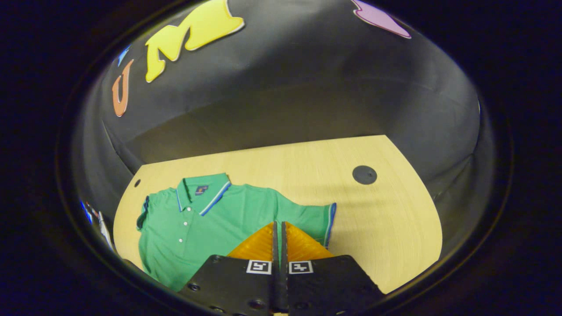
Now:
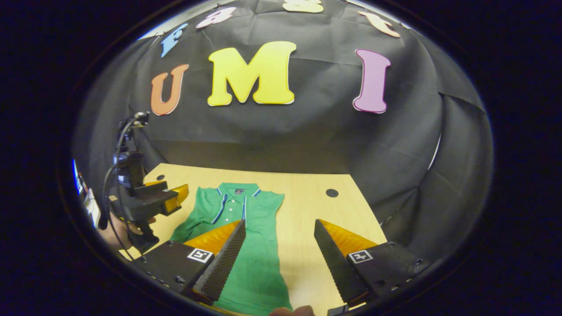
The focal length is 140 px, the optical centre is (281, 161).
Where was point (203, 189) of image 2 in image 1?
[164, 192]
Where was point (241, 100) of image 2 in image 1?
[173, 58]
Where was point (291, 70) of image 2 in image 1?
out of view
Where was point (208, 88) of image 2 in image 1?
[145, 67]
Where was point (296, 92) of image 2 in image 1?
[246, 15]
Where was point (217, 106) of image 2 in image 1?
[155, 79]
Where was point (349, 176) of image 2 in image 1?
[386, 138]
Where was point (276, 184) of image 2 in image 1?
[259, 169]
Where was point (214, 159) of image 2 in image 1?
[176, 146]
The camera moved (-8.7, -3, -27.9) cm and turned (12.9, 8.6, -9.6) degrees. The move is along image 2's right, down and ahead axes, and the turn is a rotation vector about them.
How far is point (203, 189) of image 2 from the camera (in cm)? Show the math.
Match in image 1: (164, 192)
Lens distortion: too large to triangulate
Estimated depth ≈ 49.9 cm
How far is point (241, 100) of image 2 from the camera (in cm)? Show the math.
Match in image 1: (173, 58)
Lens distortion: too large to triangulate
Estimated depth ≈ 46.1 cm
